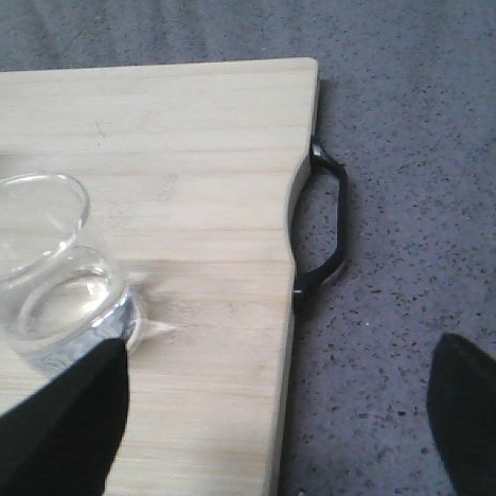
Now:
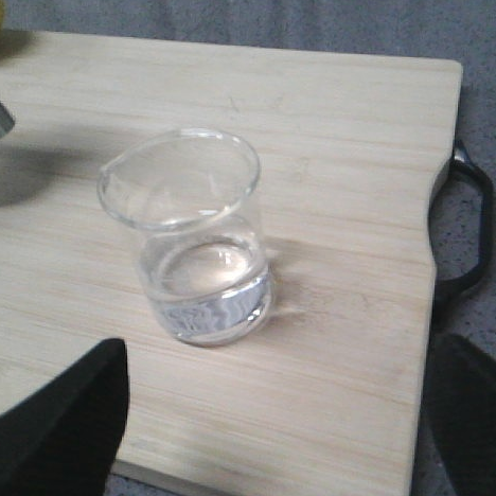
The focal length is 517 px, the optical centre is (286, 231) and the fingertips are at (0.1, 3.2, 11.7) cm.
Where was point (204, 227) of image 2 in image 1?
[50, 266]
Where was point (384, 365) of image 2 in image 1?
[248, 364]
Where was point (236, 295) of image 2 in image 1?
[100, 324]
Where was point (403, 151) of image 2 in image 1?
[264, 154]
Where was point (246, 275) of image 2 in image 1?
[105, 302]
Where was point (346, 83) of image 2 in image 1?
[209, 93]
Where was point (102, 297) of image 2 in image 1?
out of view
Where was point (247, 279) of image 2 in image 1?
[107, 306]
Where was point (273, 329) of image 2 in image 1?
[145, 350]
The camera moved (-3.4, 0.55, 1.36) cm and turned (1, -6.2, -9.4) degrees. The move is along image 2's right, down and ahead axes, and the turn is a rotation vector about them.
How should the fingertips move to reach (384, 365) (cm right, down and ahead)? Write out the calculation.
In image 1: (248, 364)
Lens distortion: small
With the camera's turn undone = (248, 364) rotated by (-1, 6.2, 9.4) degrees = (282, 370)
Parallax in x = 282 - 384 = -102 px
Pixels from centre = 282 - 286 = -4 px
Depth = (focal length * move right - pixels from centre * move ahead) / parallax = (517 * (-3.4) - (-4) * 1.36) / (-102) = (-1757.8 - (-5.44)) / (-102) = -1752.36 / (-102) = 17.2 cm
Right of the camera = (x - centre x) * depth / focal length = (384 - 286) * 17.2 / 517 = 3.3 cm
Down from the camera = (y - centre y) * depth / focal length = (365 - 231) * 17.2 / 517 = 4.5 cm
From the fingertips = (right, down, depth) - fingertips = (3.3, 4.5, 17.2) - (0.1, 3.2, 11.7) = (3.2, 1.3, 5.5) cm
Between the fingers? no
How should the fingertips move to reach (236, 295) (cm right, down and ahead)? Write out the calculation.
In image 1: (100, 324)
Lens distortion: small
With the camera's turn undone = (100, 324) rotated by (-1, 6.2, 9.4) degrees = (148, 304)
Parallax in x = 148 - 236 = -88 px
Pixels from centre = 148 - 286 = -138 px
Depth = (focal length * move right - pixels from centre * move ahead) / parallax = (517 * (-3.4) - (-138) * 1.36) / (-88) = (-1757.8 - (-187.68)) / (-88) = -1570.12 / (-88) = 17.8 cm
Right of the camera = (x - centre x) * depth / focal length = (236 - 286) * 17.8 / 517 = -1.7 cm
Down from the camera = (y - centre y) * depth / focal length = (295 - 231) * 17.8 / 517 = 2.2 cm
From the fingertips = (right, down, depth) - fingertips = (-1.7, 2.2, 17.8) - (0.1, 3.2, 11.7) = (-1.8, -1.0, 6.1) cm
Between the fingers? no
